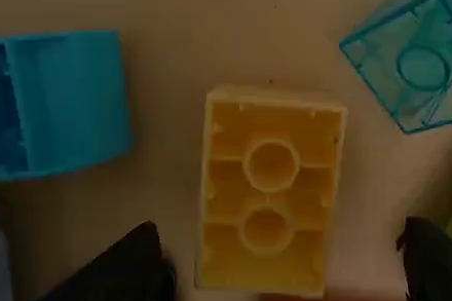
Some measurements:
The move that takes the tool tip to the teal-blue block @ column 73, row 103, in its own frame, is fifty millimetres to the left, thirty millimetres up and fourteen millimetres forward.
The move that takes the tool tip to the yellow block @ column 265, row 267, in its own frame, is five millimetres to the left, eight millimetres down and zero millimetres back.
